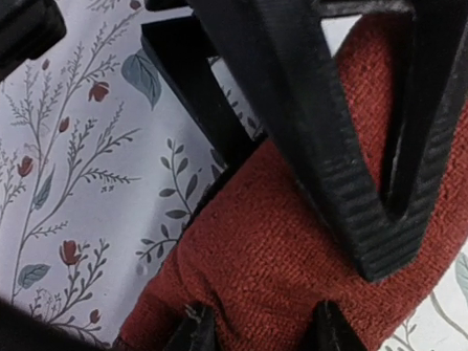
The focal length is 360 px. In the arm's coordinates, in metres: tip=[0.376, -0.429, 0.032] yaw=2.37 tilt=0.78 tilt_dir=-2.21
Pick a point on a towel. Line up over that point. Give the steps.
Towel: pixel (257, 259)
Spot straight below the gripper: (265, 317)
Error right in the image ≈ 0.001 m
Error up in the image ≈ 0.018 m
Image right, in the arm's axes = (cos(yaw), sin(yaw)) = (cos(2.37), sin(2.37)) = (-0.717, 0.697)
Image up, in the arm's axes = (-sin(yaw), cos(yaw)) = (-0.697, -0.717)
Move = error right × image right + error up × image up = 0.001 × (-0.717, 0.697) + 0.018 × (-0.697, -0.717) = (-0.013, -0.012) m
Target = tip + move = (0.376, -0.429) + (-0.013, -0.012) = (0.363, -0.441) m
Distance to move = √((-0.013)² + (-0.012)²) = 0.018 m
Already lined up (within 0.02 m)? 0.018 < 0.02, so yes
